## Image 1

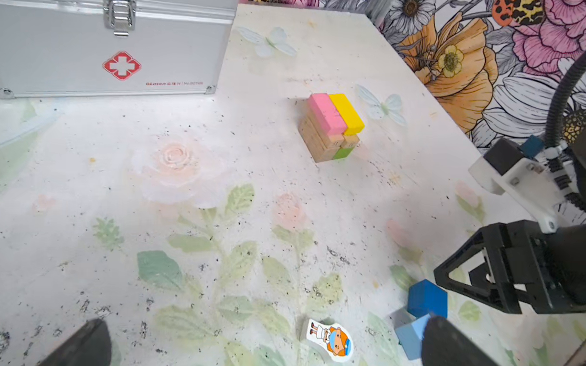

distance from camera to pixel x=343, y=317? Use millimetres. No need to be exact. 360 mm
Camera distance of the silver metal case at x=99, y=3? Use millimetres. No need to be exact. 288 mm
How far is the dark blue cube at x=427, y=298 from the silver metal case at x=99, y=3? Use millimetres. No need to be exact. 448 mm
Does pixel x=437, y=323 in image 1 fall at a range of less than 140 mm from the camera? yep
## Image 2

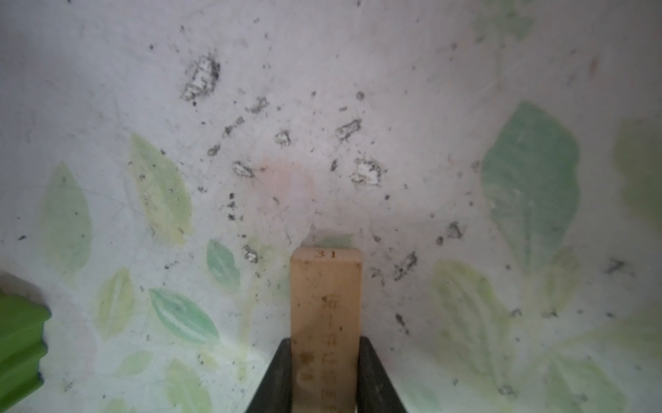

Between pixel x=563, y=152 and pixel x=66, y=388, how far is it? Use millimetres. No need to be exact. 246 mm
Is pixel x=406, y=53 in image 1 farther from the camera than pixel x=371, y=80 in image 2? yep
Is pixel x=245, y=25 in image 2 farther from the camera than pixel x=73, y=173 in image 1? nope
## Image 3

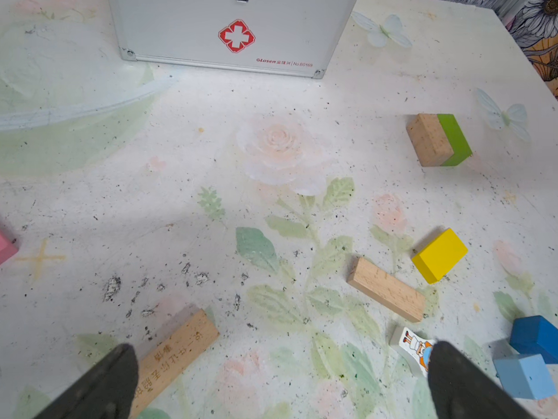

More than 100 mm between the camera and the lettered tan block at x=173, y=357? yep
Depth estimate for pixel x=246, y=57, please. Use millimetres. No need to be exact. 359 mm
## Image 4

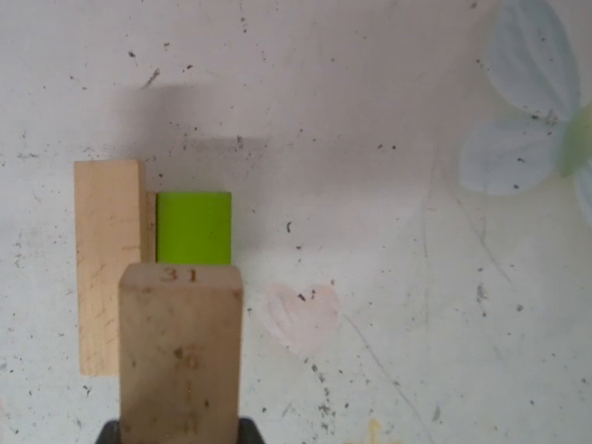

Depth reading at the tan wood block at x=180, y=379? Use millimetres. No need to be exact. 76 mm
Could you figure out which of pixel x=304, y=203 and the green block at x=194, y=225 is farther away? pixel x=304, y=203
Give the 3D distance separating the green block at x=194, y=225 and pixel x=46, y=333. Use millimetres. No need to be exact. 95 mm
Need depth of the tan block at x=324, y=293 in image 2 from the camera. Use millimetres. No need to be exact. 79 mm
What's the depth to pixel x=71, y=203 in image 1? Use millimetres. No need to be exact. 304 mm
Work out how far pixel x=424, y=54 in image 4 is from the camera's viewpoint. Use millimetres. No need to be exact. 198 mm
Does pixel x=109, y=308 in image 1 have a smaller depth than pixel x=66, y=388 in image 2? nope
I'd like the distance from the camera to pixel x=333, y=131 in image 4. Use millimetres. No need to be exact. 192 mm
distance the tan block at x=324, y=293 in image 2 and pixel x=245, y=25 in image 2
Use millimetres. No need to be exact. 92 mm
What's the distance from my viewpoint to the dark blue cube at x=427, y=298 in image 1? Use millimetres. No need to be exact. 381 mm
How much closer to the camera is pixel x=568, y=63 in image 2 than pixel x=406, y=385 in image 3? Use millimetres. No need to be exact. 204 mm
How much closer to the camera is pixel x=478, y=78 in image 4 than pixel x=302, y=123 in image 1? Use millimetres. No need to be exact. 270 mm
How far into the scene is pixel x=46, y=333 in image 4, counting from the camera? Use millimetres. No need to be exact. 170 mm
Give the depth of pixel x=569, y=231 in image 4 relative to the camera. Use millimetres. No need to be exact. 215 mm
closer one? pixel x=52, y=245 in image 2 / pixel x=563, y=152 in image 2 pixel x=563, y=152 in image 2
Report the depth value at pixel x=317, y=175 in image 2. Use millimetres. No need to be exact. 87 mm
